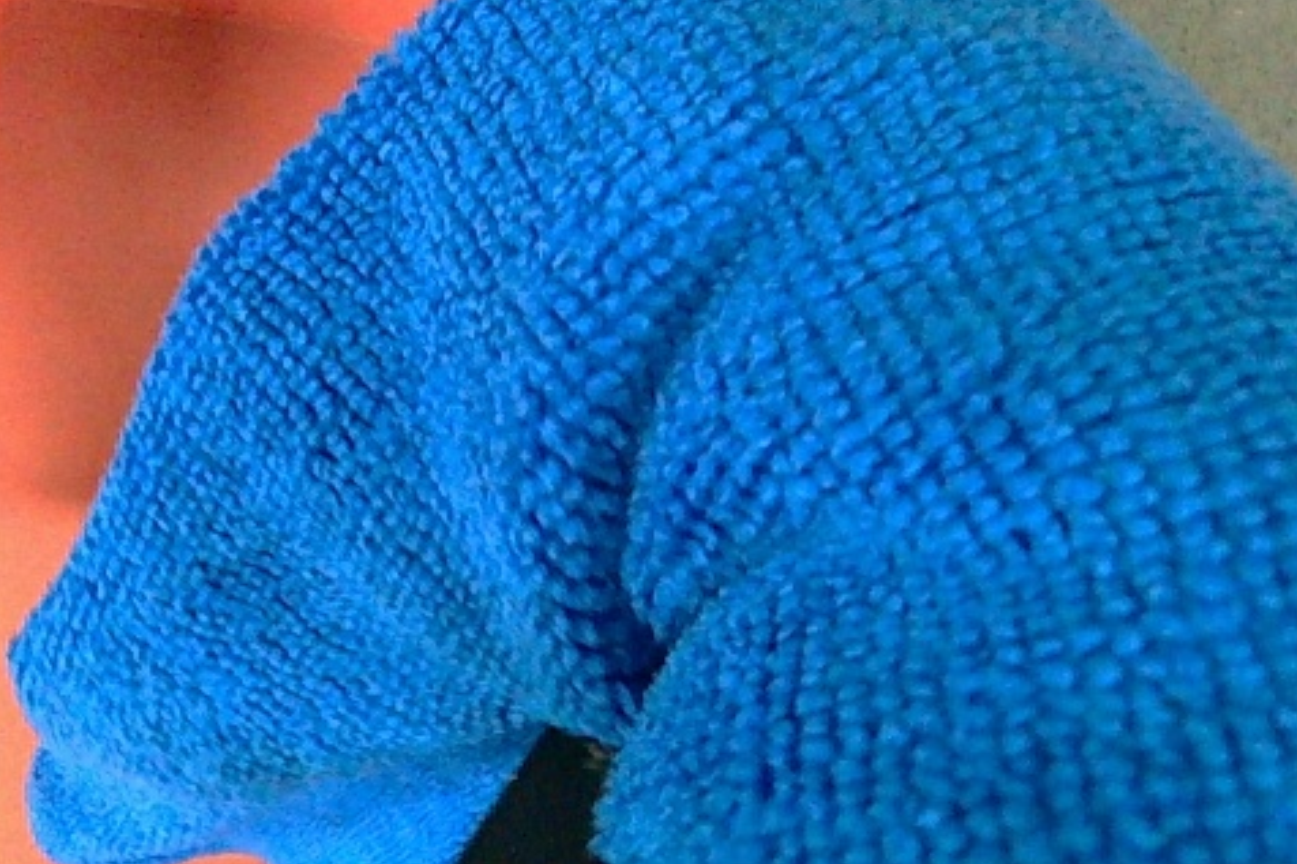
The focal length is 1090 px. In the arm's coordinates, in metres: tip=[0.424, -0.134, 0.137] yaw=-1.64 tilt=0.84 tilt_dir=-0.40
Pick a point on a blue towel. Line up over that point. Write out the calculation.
Blue towel: pixel (772, 366)
Where the gripper would land: (685, 679)
Offset right in the picture: about -0.011 m (measured parallel to the ground, though from here the point appears right of the landing spot)
Offset up in the picture: about 0.017 m
Picture right, in the arm's axes = (cos(yaw), sin(yaw)) = (cos(-1.64), sin(-1.64)) = (-0.069, -0.998)
Picture up, in the arm's axes = (-sin(yaw), cos(yaw)) = (0.998, -0.069)
Move = offset right * picture right + offset up * picture up = -0.011 * (-0.069, -0.998) + 0.017 * (0.998, -0.069) = (0.018, 0.010) m
Target = tip + move = (0.424, -0.134) + (0.018, 0.010) = (0.442, -0.124) m
Distance to move = sqrt(0.018^2 + 0.010^2) = 0.021 m
Lined up to begin with (within 0.02 m)? 0.021 >= 0.02, so no
